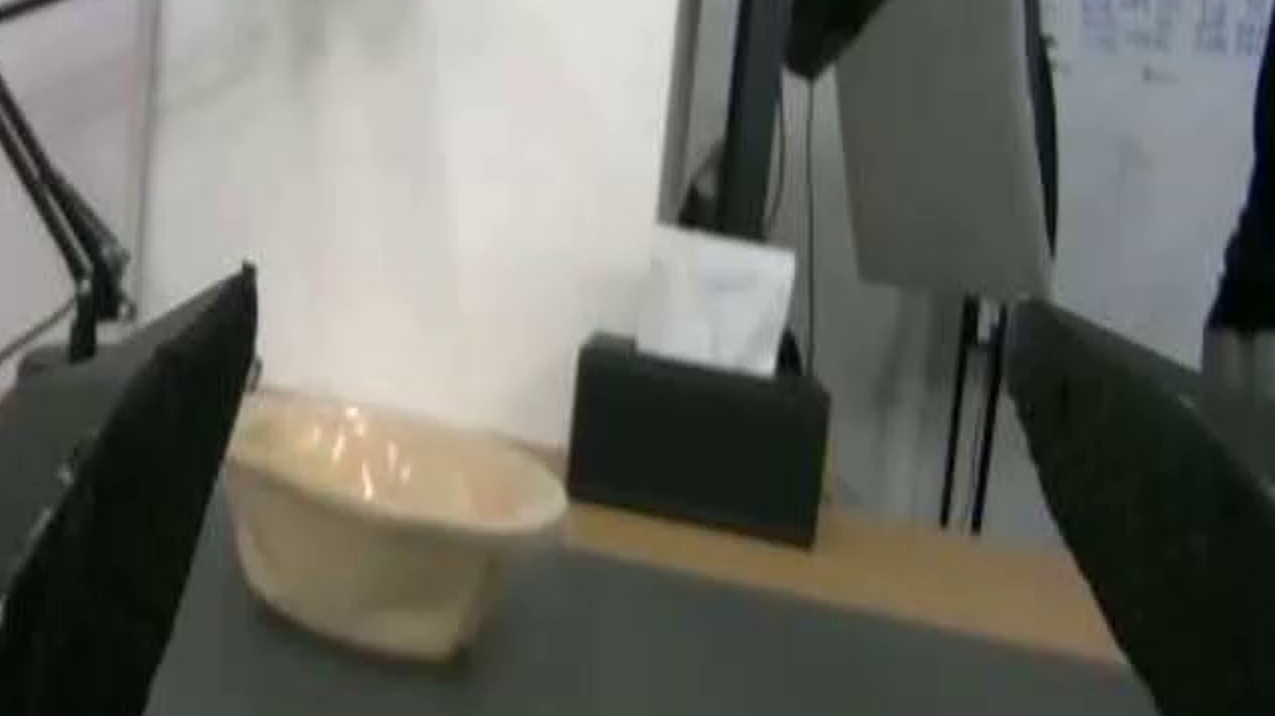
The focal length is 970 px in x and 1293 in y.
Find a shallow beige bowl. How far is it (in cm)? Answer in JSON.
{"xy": [389, 523], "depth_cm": 43.2}
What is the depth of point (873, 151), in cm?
211.8
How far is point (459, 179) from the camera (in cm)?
96.5
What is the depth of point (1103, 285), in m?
2.65
